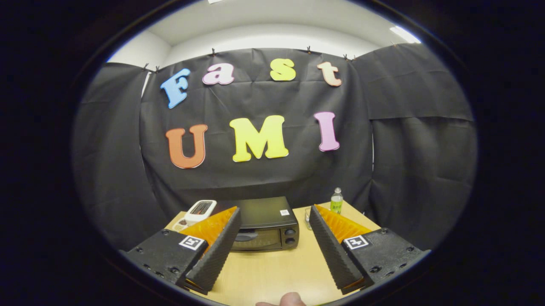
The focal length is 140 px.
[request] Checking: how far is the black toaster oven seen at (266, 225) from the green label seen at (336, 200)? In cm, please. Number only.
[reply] 41.5
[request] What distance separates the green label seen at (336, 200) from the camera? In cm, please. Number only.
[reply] 63.4
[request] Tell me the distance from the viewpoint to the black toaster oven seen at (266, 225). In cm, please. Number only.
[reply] 41.2
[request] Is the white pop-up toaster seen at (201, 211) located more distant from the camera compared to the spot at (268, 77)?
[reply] Nope.
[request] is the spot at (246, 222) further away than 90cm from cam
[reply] Nope.
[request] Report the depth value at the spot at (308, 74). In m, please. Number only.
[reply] 0.918
